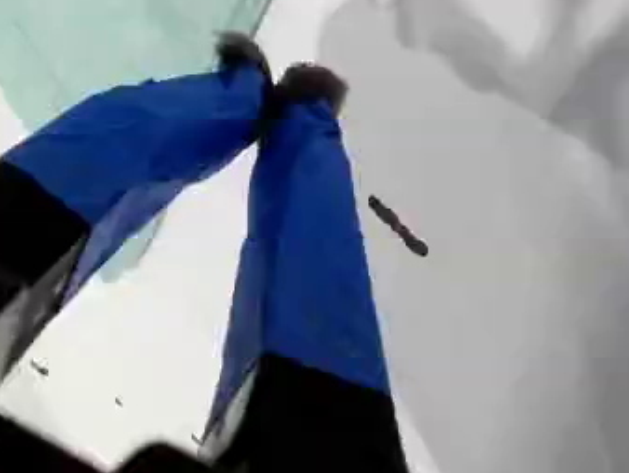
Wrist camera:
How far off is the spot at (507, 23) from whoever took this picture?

7 in.

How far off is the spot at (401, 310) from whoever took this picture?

9 in.

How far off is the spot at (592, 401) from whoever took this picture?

7 in.

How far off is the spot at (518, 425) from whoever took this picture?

8 in.

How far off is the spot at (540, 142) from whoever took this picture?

7 in.

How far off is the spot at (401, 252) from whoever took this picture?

8 in.

